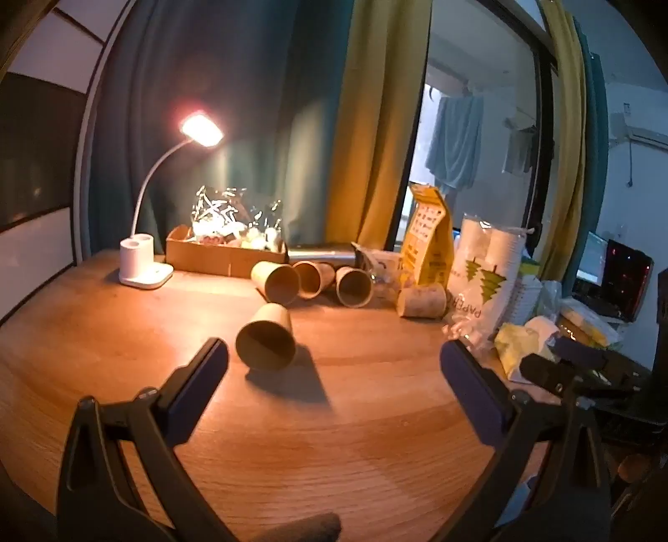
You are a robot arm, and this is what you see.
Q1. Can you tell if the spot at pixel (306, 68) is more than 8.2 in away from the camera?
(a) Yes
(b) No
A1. (a)

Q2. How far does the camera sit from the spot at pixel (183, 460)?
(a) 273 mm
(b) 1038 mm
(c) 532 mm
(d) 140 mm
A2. (d)

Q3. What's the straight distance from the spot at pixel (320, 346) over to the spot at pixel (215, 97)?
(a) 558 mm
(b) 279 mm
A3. (a)

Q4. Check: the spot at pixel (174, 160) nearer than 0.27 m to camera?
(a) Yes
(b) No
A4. (b)

